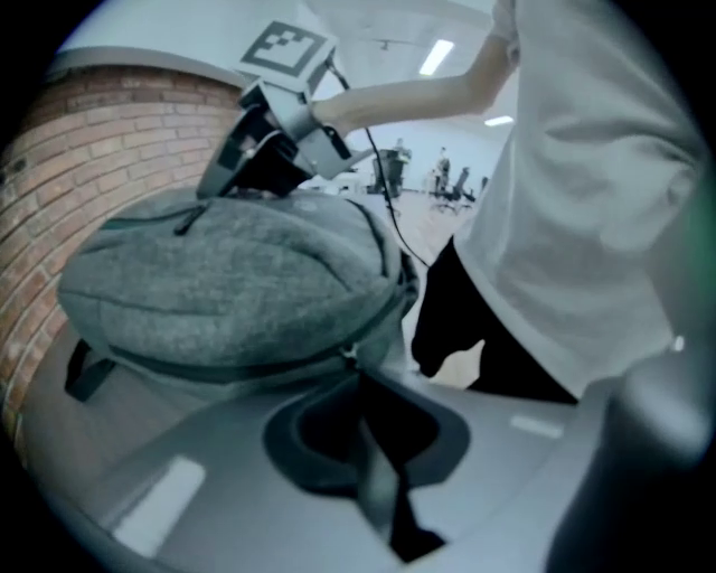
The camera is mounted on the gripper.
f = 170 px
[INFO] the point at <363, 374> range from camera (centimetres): 9.7
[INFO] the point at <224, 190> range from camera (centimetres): 11.8
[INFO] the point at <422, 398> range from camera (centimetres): 6.4
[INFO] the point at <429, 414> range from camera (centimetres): 5.4
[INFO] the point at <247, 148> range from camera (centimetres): 10.1
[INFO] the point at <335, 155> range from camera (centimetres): 13.1
